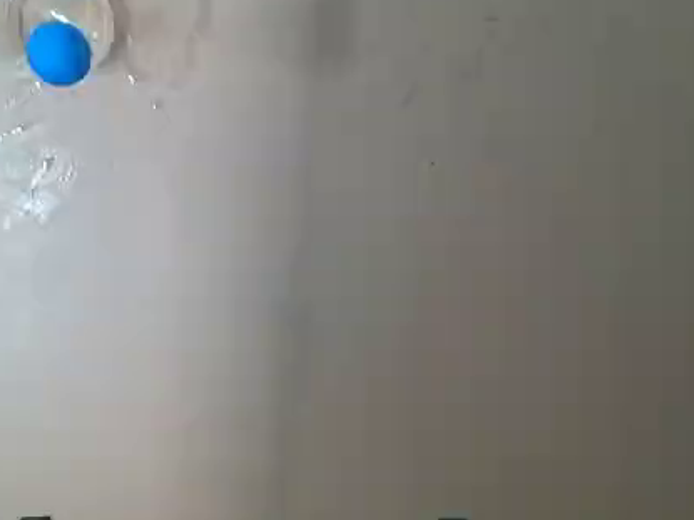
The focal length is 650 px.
Operator: Quick one: depth of the tabletop located at (417, 313)?
Robot: 57.2 centimetres
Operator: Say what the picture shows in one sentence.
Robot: A blue ball and some shiny, transparent material are near the upper left of a mostly empty, smooth grey surface.
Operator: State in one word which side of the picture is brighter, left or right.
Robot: Left
Operator: Is the camera closer to the blue ball located at (59, 54) than to the point at (440, 395)? Answer yes or no.
Robot: yes
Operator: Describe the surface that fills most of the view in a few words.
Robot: A plain, smooth greyish surface
